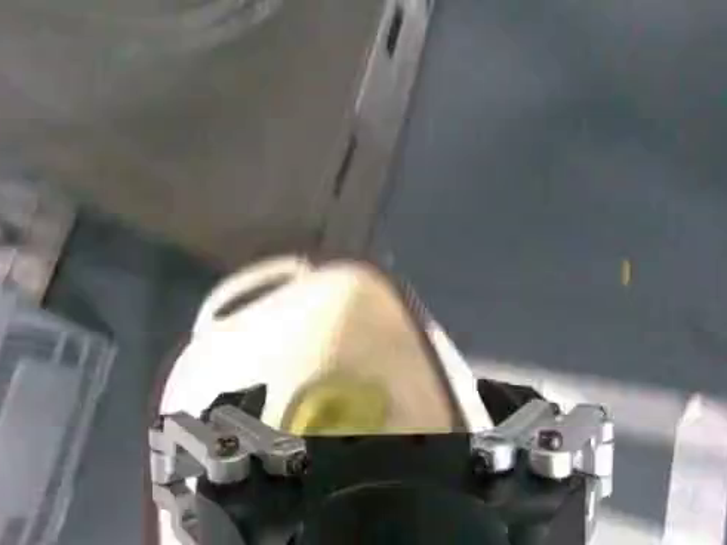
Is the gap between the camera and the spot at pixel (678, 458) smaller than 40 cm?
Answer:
no
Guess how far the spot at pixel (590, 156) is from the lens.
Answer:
93.3 cm
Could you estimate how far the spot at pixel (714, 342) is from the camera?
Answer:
73.4 cm
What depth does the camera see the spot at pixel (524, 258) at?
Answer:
92.0 cm
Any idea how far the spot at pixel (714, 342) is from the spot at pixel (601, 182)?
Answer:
33.1 cm
